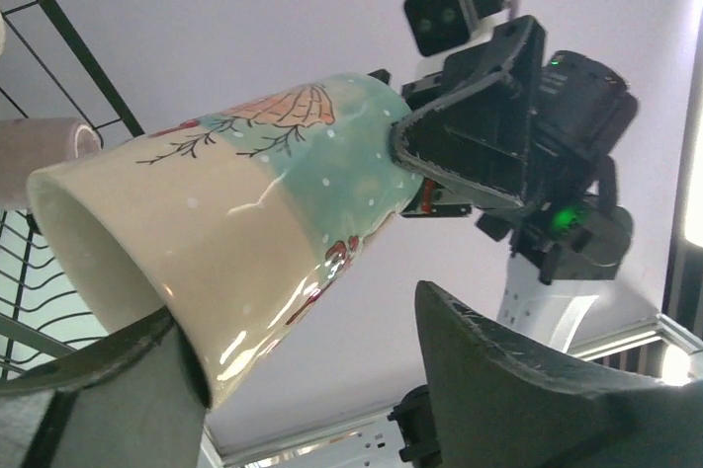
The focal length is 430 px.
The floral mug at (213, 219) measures 3.1 inches across.
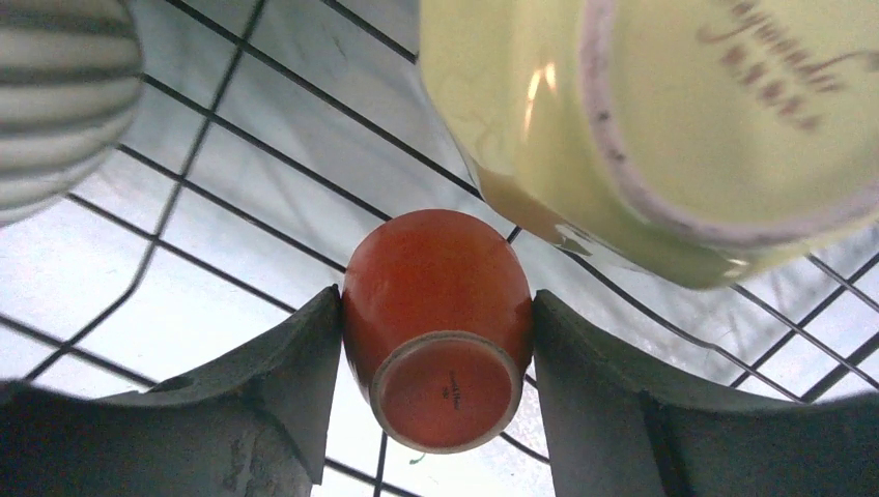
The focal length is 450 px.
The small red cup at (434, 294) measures 2.1 inches across.
